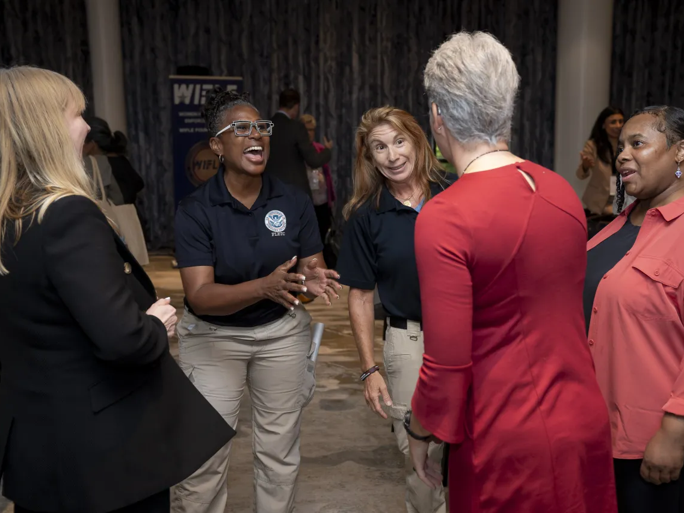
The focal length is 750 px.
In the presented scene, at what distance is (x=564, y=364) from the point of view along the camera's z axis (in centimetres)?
138

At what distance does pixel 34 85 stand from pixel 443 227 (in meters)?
0.86

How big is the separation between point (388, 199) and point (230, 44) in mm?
7306

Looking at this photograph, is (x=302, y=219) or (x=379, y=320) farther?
(x=379, y=320)

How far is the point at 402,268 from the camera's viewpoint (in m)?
2.26

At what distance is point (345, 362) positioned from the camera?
482 cm

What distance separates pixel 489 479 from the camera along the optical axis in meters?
1.39

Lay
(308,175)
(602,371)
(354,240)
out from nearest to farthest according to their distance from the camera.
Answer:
(602,371)
(354,240)
(308,175)

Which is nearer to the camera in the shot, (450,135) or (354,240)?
(450,135)

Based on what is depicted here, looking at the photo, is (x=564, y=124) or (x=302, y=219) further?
(x=564, y=124)

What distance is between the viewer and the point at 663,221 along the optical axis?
1850mm

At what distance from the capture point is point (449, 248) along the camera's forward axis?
1264 mm

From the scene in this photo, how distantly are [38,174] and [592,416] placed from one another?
1.18 meters

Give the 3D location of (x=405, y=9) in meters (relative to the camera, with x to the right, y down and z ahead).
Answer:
(0.79, -3.06, 9.24)

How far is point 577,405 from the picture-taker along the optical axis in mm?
1397

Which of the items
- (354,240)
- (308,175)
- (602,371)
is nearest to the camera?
(602,371)

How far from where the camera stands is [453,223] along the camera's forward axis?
1.27 metres

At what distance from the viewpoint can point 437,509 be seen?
239 centimetres

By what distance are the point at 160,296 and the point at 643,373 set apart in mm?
5417

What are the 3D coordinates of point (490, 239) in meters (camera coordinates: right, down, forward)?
(0.25, -0.03, 1.27)

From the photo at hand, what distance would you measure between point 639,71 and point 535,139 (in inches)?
61.9

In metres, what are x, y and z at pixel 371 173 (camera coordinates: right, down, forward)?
(0.10, -0.27, 2.41)

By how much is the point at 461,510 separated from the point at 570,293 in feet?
1.56
